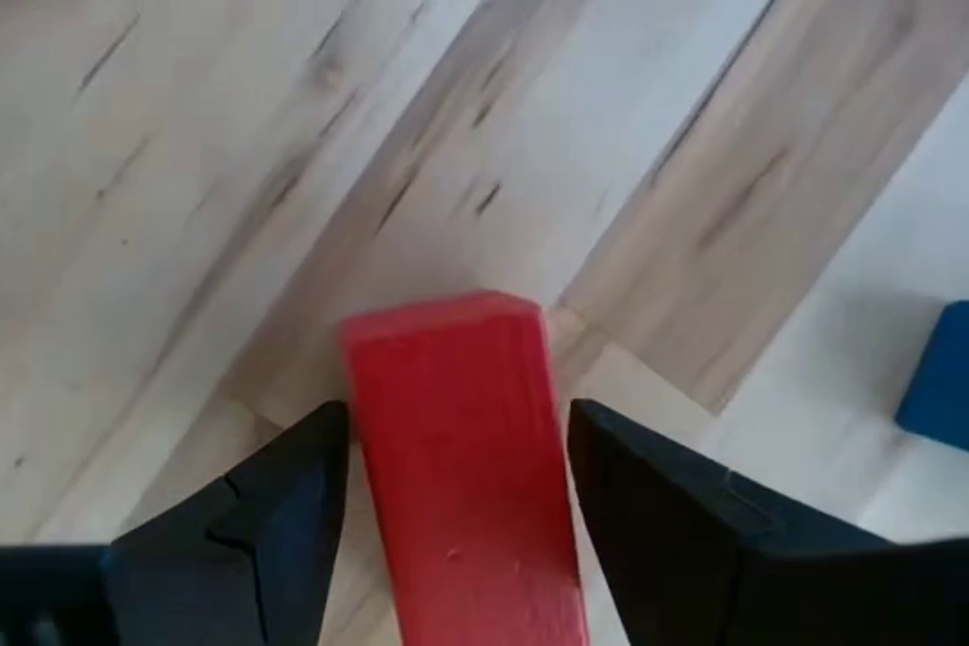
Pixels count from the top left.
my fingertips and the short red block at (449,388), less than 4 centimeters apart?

yes

